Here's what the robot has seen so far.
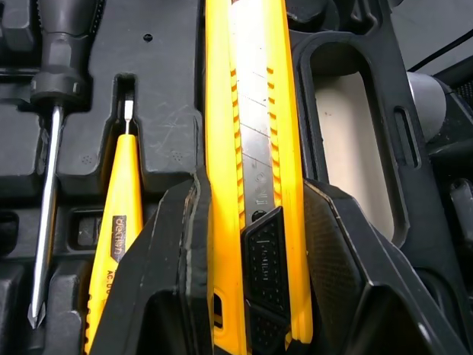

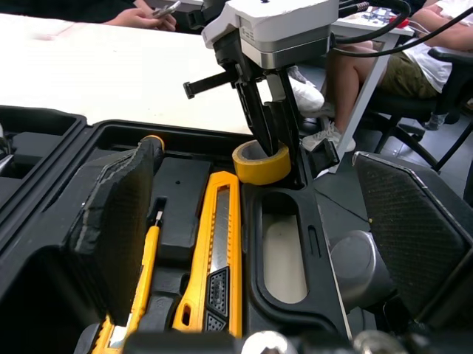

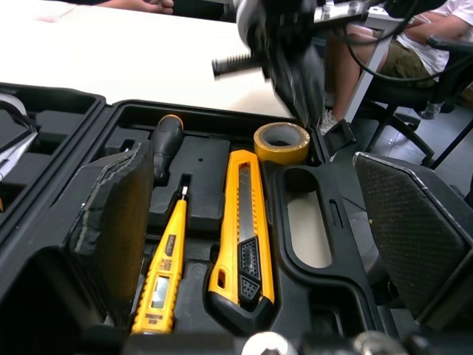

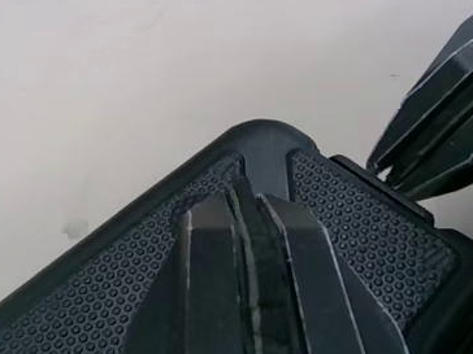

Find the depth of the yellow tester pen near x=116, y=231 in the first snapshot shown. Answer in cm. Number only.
10

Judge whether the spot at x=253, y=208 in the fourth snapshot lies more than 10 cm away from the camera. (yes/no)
no

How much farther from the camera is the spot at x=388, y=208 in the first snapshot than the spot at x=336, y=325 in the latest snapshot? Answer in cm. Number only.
6

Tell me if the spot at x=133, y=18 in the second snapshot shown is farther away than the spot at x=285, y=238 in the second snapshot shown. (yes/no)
yes

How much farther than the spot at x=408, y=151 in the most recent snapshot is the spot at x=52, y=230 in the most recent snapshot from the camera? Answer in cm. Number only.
4

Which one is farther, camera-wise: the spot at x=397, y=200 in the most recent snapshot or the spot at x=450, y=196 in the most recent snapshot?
spot at x=450, y=196 in the most recent snapshot

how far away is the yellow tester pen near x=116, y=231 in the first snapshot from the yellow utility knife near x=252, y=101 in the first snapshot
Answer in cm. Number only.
6

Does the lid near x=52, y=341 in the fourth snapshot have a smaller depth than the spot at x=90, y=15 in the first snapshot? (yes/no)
yes

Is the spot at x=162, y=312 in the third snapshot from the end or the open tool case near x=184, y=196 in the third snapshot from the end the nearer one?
spot at x=162, y=312 in the third snapshot from the end

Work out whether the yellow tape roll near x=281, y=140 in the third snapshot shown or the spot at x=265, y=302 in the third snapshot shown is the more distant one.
yellow tape roll near x=281, y=140 in the third snapshot shown

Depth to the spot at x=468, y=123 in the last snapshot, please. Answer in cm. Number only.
11

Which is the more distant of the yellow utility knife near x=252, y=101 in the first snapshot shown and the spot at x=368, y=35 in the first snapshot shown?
spot at x=368, y=35 in the first snapshot shown

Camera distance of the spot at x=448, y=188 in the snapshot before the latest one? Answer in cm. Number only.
7

